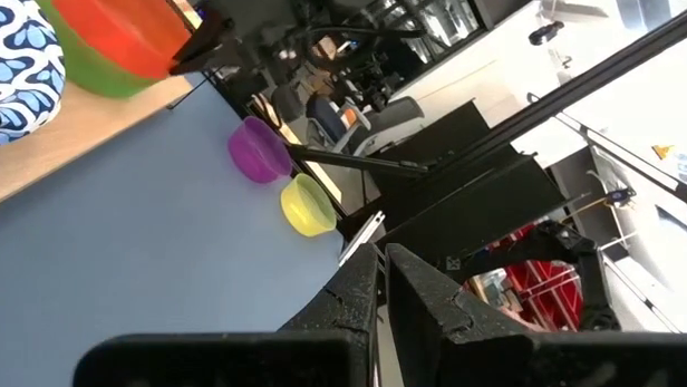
depth of the surface at 118,184 (cm): 36.7
distance camera to the surface at 47,121 (cm): 22.1
sensor-to-surface at 647,51 distance (cm): 66.9
camera range to the surface at 264,194 (cm): 61.9
